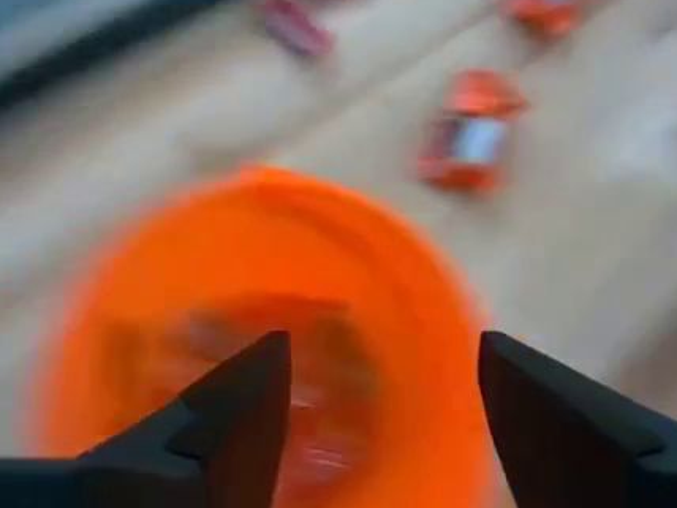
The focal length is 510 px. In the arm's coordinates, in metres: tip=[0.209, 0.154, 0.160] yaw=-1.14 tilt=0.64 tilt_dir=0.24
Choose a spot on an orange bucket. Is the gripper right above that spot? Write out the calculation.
Orange bucket: at (272, 233)
Where the gripper would land: (324, 389)
Offset right in the image ≈ -0.027 m
Offset up in the image ≈ 0.056 m
Image right, in the arm's axes = (cos(yaw), sin(yaw)) = (cos(-1.14), sin(-1.14)) = (0.418, -0.909)
Image up, in the arm's axes = (-sin(yaw), cos(yaw)) = (0.909, 0.418)
Move = offset right * image right + offset up * image up = -0.027 * (0.418, -0.909) + 0.056 * (0.909, 0.418) = (0.040, 0.048) m
New position = tip + move = (0.209, 0.154) + (0.040, 0.048) = (0.249, 0.202) m
Distance to move = sqrt(0.040^2 + 0.048^2) = 0.062 m
Lined up (within 0.02 m)? 0.062 >= 0.02, so no
